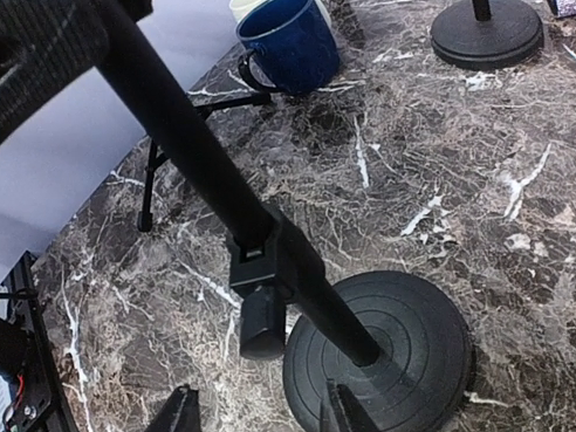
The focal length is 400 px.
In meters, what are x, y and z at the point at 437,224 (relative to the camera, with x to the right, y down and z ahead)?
(0.100, 0.006, 0.257)

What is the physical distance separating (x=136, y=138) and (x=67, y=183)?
0.422 feet

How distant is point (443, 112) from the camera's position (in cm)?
30.7

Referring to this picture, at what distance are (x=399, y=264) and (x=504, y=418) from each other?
11.8 centimetres

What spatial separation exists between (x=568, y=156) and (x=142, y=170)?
1.509ft

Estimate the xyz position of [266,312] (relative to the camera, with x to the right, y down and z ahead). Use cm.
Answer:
(-0.5, 2.4, 9.9)

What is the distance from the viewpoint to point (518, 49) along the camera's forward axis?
0.287 m

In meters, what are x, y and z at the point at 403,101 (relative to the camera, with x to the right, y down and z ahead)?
(0.103, -0.100, 0.337)

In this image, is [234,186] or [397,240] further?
[397,240]

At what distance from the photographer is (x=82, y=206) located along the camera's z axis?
51.9cm

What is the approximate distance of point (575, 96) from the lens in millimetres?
250

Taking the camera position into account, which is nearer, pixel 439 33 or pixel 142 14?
pixel 142 14

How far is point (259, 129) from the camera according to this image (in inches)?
16.29

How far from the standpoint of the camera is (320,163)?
1.121 ft

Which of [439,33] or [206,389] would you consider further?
[439,33]

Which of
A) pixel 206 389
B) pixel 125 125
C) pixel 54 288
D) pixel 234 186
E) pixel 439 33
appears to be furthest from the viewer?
pixel 125 125

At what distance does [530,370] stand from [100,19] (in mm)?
233

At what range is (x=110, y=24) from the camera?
0.195 ft

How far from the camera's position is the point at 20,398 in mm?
329

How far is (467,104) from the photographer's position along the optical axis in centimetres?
29.9

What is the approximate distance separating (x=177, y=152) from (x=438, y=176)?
23.5cm

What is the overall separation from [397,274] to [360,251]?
4.4 centimetres

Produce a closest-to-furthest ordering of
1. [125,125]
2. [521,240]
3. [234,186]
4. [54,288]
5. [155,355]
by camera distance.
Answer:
[234,186], [521,240], [155,355], [54,288], [125,125]
